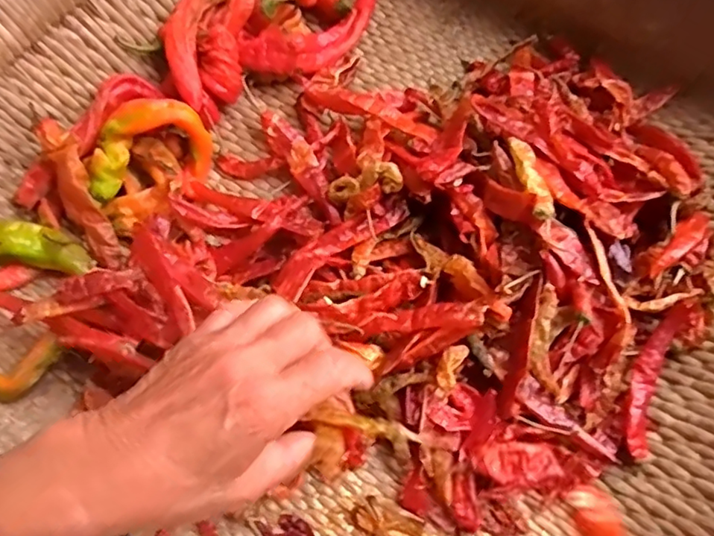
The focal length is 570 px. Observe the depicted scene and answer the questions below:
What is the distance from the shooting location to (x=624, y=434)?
35.5cm

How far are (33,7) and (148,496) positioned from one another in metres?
0.339

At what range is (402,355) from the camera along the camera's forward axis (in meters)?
0.340

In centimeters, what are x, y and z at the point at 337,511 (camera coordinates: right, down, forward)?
(-1.2, 15.1, 35.4)

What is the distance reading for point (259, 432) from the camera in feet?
0.810

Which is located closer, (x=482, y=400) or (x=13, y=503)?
(x=13, y=503)

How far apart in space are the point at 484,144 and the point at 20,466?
0.343 meters

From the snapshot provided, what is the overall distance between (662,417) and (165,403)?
304 mm

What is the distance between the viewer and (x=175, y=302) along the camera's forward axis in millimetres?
333

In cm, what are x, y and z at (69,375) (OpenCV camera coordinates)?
(-18.9, 7.0, 37.4)

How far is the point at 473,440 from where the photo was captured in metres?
0.351

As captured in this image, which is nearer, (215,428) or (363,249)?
(215,428)

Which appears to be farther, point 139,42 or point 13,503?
point 139,42

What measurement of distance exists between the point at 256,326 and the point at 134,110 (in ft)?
0.683

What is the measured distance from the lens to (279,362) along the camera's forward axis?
0.269 meters

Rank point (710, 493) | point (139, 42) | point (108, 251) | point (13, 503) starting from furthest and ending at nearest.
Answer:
point (139, 42) > point (108, 251) > point (710, 493) > point (13, 503)

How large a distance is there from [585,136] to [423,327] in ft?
0.650

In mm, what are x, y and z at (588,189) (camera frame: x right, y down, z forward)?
(156, -53, 383)

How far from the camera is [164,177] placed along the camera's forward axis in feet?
1.349

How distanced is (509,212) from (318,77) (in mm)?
197

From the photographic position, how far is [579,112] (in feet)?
1.448

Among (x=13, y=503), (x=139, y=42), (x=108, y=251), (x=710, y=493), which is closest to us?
(x=13, y=503)

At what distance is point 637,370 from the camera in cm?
36.6
